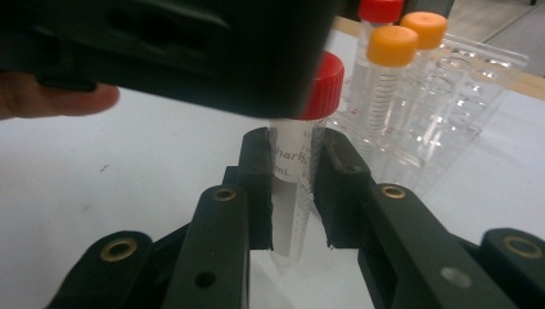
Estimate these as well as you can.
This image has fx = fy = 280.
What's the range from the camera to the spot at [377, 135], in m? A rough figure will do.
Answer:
Roughly 0.15 meters.
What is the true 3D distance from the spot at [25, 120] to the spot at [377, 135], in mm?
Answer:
About 340 millimeters.
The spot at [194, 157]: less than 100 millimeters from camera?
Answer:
No.
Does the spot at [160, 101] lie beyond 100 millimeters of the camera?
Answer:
Yes.
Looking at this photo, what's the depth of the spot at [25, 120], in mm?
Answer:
285 millimeters or so.
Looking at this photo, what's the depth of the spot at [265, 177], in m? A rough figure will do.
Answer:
About 0.08 meters.
